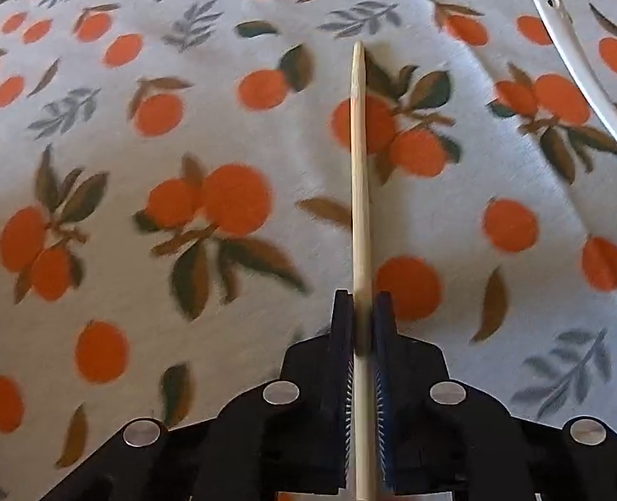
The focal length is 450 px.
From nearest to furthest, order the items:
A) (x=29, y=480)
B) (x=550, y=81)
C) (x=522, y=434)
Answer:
(x=522, y=434)
(x=29, y=480)
(x=550, y=81)

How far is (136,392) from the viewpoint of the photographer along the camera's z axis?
5.07 inches

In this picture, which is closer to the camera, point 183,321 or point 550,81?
point 183,321

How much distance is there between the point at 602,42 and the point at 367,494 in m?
0.220

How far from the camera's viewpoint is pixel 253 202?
0.150 meters

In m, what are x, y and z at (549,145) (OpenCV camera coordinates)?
(0.091, -0.038, 0.149)

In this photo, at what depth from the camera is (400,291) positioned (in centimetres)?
13.4

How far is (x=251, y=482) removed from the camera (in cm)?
6.2

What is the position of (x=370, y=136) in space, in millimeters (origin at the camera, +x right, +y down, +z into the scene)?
(22, -41, 156)

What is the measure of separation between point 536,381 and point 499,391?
13 millimetres

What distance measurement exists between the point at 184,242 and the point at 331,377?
0.078 m

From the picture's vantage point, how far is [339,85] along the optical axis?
16.6 centimetres

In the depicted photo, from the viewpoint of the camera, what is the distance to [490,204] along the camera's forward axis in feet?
0.467

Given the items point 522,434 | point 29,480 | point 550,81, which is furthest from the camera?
point 550,81

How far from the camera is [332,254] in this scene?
0.461ft

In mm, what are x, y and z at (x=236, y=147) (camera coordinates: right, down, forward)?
(-27, -37, 158)

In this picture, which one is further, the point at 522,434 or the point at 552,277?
the point at 552,277

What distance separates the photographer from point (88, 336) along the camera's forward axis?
136 millimetres

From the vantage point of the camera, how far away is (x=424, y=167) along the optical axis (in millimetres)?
149

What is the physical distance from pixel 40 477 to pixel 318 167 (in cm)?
14.8

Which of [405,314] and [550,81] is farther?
[550,81]

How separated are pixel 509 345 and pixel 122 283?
0.125 meters

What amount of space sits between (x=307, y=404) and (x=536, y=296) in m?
0.087
